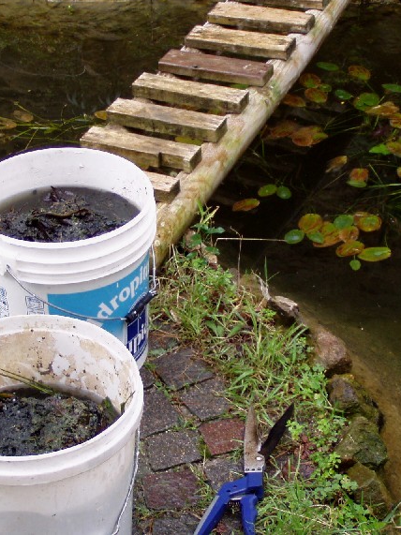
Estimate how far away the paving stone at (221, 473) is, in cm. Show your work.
Edges: (207, 479), (239, 460)
True size ≈ 13.0 cm
Apparent size = √((239 − 207)² + (479 − 460)²) = 37 px
Focal length ≈ 760 px
Distance from the camera = focal length × true size / apparent size = 760 × 13.0 / 37 = 267.0 cm
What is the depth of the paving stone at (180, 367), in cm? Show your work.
Edges: (158, 377), (202, 361)
True size ≈ 18.7 cm
Apparent size = √((202 − 158)² + (377 − 361)²) = 47 px
Distance from the camera = focal length × true size / apparent size = 760 × 18.7 / 47 = 302.4 cm
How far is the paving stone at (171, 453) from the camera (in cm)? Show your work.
Edges: (142, 455), (198, 441)
True size ≈ 20.8 cm
Apparent size = √((198 − 142)² + (455 − 441)²) = 58 px
Distance from the camera = focal length × true size / apparent size = 760 × 20.8 / 58 = 272.6 cm
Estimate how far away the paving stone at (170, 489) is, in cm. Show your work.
Edges: (142, 488), (198, 488)
True size ≈ 18.8 cm
Apparent size = 198 − 142 = 56 px
Distance from the camera = focal length × true size / apparent size = 760 × 18.8 / 56 = 255.1 cm
